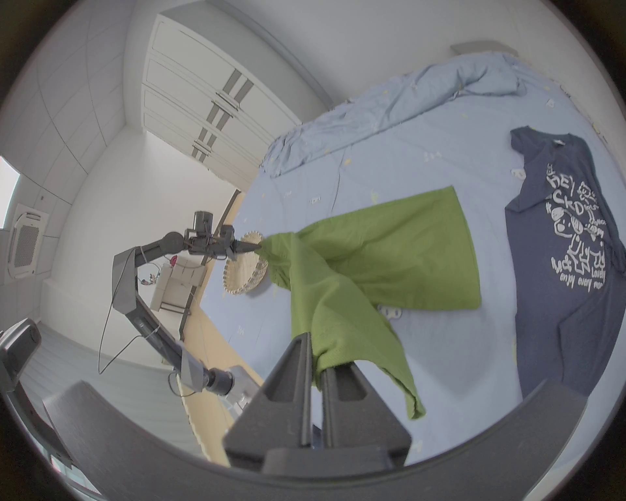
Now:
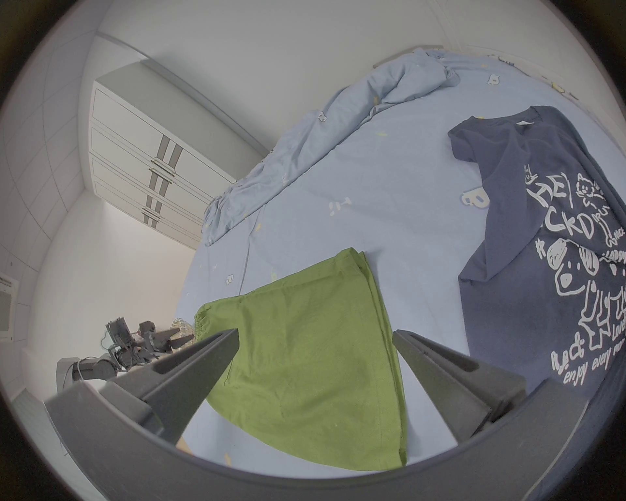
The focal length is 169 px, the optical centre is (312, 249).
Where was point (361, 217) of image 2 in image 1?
[449, 166]
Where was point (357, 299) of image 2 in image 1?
[448, 210]
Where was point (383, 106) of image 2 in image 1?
[465, 92]
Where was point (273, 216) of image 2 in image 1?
[364, 154]
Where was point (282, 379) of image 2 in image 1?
[391, 257]
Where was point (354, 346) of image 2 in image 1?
[447, 234]
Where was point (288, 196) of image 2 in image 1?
[379, 142]
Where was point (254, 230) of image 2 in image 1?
[342, 164]
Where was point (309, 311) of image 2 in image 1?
[413, 215]
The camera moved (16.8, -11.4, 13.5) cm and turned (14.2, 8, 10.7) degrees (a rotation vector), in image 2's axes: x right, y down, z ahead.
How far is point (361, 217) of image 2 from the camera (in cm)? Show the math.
In image 1: (449, 166)
Lens distortion: too large to triangulate
Estimated depth ≈ 26.8 cm
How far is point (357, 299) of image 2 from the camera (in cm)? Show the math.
In image 1: (448, 210)
Lens distortion: too large to triangulate
Estimated depth ≈ 20.7 cm
